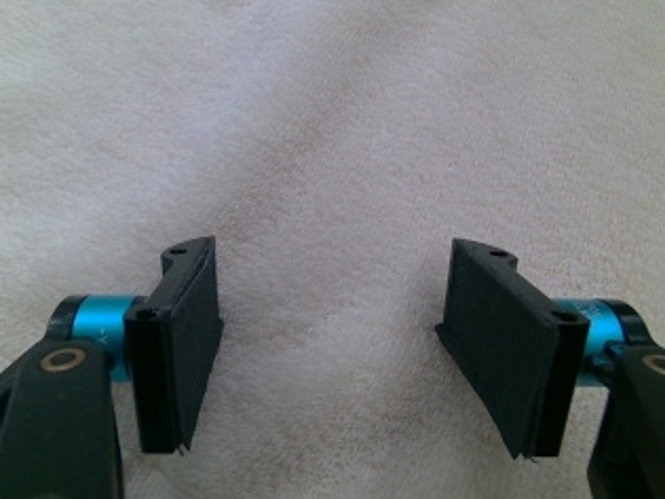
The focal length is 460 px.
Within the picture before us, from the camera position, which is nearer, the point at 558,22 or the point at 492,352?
the point at 492,352

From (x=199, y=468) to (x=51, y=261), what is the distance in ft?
0.20

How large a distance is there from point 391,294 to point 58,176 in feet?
0.31

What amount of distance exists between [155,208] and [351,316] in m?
0.06

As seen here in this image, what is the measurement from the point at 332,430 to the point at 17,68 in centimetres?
13.9

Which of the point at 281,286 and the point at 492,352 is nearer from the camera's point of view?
the point at 492,352

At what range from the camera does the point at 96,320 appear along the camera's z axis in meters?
0.07

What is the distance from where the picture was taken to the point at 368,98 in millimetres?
145

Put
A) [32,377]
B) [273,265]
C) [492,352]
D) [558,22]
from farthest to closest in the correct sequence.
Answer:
[558,22] → [273,265] → [492,352] → [32,377]

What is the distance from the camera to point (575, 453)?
3.70 inches

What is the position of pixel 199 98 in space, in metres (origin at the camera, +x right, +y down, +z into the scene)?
(-0.040, -0.046, 0.136)

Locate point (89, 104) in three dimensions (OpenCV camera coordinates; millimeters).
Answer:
(-72, -43, 130)

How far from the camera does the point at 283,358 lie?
107 millimetres

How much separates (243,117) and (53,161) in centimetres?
5.5

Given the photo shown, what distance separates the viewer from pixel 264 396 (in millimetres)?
98

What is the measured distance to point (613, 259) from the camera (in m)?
0.12

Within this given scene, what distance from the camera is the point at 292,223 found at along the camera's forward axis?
0.12 metres

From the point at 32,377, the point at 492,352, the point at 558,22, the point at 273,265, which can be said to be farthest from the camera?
the point at 558,22

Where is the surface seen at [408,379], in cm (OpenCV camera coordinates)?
(1.7, 2.9, 10.4)

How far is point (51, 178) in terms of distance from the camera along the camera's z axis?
0.12 metres

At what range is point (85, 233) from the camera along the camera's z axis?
0.11 meters

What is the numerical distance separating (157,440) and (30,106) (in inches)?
4.38

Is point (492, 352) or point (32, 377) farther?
point (492, 352)
